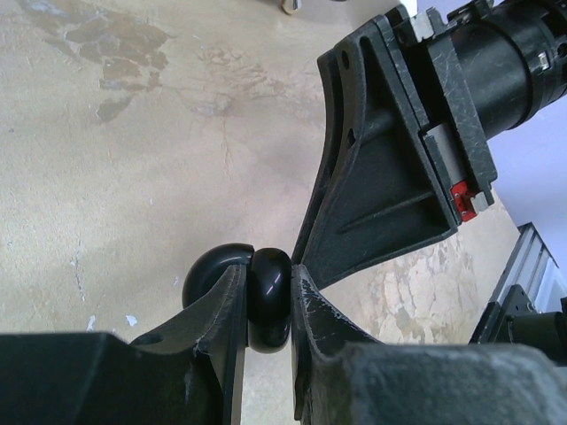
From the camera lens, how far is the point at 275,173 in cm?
32.3

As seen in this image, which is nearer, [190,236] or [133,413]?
[133,413]

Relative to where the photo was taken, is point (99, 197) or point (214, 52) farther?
point (214, 52)

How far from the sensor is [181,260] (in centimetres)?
24.1

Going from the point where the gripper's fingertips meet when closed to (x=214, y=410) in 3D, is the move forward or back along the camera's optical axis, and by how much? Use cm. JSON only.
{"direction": "back", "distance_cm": 9.3}

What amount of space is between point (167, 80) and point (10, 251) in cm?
17.6

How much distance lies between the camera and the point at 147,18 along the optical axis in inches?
11.84

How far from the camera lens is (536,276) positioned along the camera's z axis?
0.577 meters

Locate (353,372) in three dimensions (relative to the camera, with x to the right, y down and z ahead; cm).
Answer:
(0.6, 1.4, 3.1)

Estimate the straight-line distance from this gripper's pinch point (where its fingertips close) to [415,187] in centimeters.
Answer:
7.9

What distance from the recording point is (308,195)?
338mm

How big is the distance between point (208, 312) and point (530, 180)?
695mm

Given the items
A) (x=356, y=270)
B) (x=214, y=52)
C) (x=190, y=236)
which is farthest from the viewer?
(x=214, y=52)

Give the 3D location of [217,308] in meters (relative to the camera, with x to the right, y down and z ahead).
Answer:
(-0.019, 0.026, 0.095)

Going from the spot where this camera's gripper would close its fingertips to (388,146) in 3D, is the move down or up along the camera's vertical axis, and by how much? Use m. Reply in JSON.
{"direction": "up", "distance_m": 0.057}

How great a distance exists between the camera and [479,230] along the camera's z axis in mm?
530

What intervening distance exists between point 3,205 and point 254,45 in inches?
11.15

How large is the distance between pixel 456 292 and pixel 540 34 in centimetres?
35.0

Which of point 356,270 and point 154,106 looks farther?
point 154,106

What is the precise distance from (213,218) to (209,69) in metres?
0.150

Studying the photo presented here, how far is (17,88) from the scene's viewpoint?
8.59 inches

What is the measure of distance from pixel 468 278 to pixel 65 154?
18.50 inches

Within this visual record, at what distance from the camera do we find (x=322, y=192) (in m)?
0.185

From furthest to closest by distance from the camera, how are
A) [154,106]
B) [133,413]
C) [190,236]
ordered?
[154,106] > [190,236] > [133,413]

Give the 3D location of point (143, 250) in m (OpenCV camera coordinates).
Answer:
(-0.096, 0.023, 0.228)

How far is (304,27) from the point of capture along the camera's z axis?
0.445 metres

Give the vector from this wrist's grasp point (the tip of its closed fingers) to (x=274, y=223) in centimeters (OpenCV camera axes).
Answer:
(-0.4, -1.8, 15.3)
